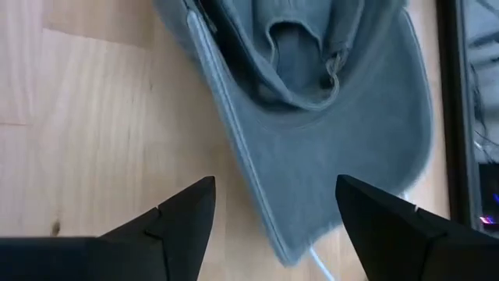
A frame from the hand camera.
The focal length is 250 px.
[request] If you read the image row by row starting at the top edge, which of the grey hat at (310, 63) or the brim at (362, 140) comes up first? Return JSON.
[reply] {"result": "the grey hat"}
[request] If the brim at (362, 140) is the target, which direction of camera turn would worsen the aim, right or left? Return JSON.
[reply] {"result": "left"}
